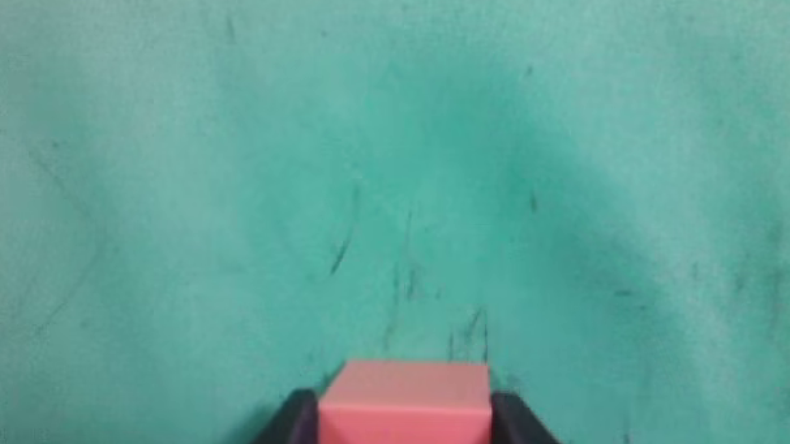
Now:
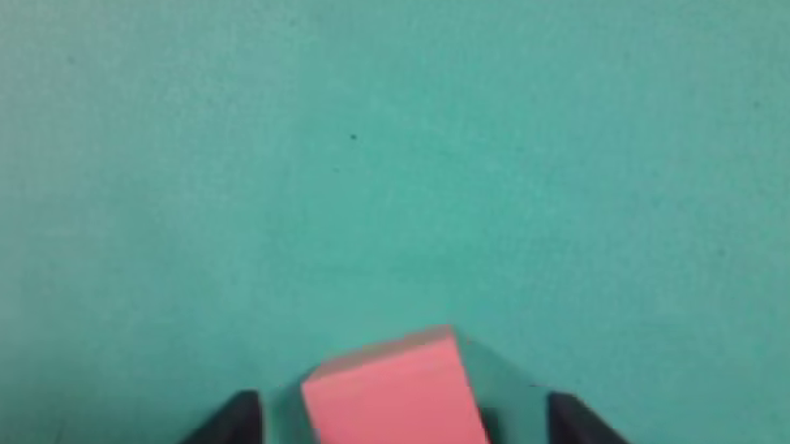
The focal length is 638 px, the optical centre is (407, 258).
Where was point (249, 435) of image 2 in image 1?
on the gripper
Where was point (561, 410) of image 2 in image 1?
on the gripper
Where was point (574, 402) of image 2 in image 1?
on the gripper
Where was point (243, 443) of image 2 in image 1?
on the gripper
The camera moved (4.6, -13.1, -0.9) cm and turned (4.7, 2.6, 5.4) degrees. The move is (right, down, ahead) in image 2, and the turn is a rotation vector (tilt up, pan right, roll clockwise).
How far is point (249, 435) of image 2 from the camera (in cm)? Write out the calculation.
Match in image 1: it moves with the camera, so can't triangulate
Estimated depth ≈ 10.4 cm
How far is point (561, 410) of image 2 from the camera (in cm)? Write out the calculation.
Match in image 1: it moves with the camera, so can't triangulate
Estimated depth ≈ 10.6 cm
